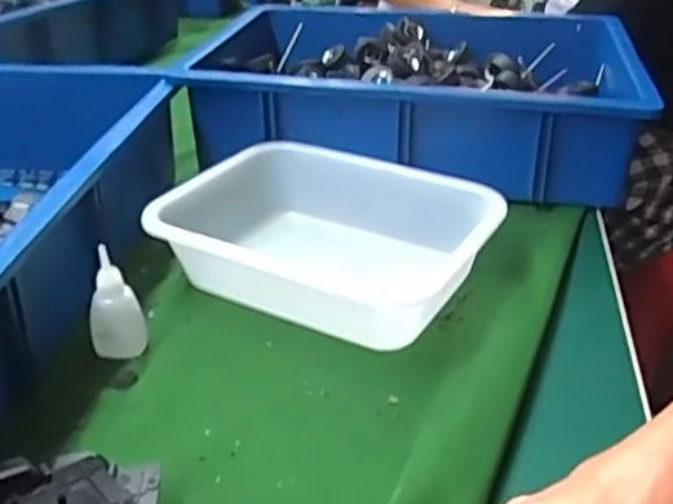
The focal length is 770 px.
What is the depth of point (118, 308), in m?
0.51
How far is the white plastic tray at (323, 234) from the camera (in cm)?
62.2
